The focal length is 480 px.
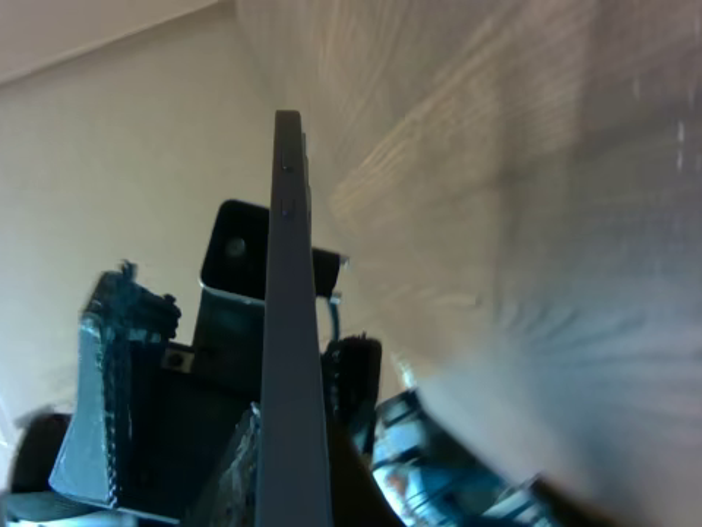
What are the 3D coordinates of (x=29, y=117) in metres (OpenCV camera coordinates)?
(-0.600, -0.272, 0.827)

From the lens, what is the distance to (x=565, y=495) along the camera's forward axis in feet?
1.448

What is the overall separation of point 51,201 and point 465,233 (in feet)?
2.594

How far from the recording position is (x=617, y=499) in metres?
0.351

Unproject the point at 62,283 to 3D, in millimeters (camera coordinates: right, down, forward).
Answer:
(-532, 37, 826)

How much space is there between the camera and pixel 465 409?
2.040 feet

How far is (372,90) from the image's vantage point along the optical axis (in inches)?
16.47

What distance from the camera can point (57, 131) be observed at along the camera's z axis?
0.835m

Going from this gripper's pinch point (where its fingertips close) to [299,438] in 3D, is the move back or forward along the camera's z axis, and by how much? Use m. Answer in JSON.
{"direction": "back", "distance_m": 0.029}

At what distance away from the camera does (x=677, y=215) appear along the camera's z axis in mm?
198

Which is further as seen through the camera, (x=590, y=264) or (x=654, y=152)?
(x=590, y=264)

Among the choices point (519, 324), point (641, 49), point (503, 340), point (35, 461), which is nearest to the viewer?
point (641, 49)

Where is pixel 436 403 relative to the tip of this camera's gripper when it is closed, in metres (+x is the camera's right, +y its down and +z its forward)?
(0.142, 0.185, 0.667)

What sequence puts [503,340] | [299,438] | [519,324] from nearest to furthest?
[299,438]
[519,324]
[503,340]

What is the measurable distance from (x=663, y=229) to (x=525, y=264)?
0.114 metres

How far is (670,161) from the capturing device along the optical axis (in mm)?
190

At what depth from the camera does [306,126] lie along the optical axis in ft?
2.327

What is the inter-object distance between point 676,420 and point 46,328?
914mm

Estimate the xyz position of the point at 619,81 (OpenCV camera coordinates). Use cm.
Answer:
(10.4, -7.1, 19.3)

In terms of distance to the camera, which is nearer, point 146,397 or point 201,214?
point 146,397

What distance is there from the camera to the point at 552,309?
31.5 cm

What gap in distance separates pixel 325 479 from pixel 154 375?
11.9cm

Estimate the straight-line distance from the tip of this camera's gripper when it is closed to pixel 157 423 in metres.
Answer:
0.086

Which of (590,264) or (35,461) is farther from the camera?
(590,264)

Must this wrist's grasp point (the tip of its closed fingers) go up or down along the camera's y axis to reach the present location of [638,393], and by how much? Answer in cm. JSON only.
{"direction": "down", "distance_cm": 3.6}

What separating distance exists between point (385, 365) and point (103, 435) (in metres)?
0.805
